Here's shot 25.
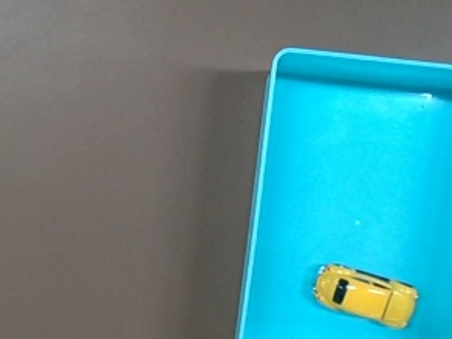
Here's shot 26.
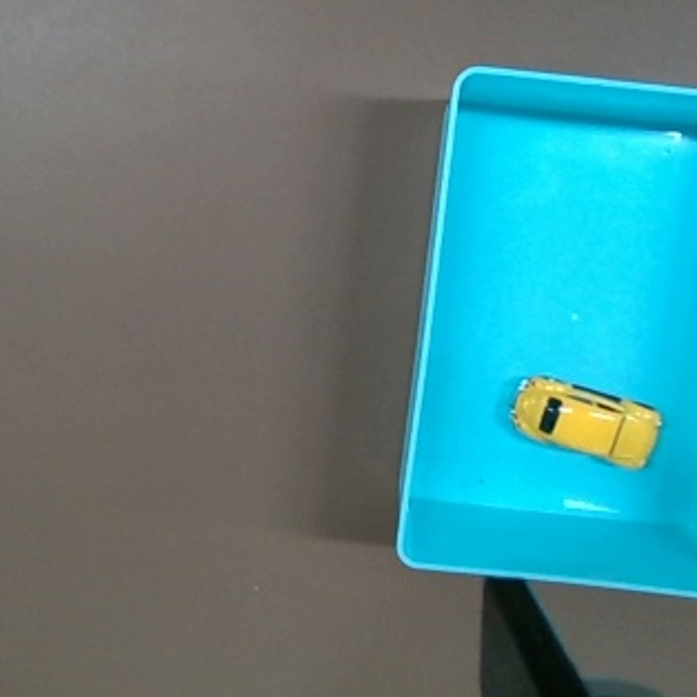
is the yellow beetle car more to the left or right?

right

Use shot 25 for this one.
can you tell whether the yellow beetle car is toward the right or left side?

right

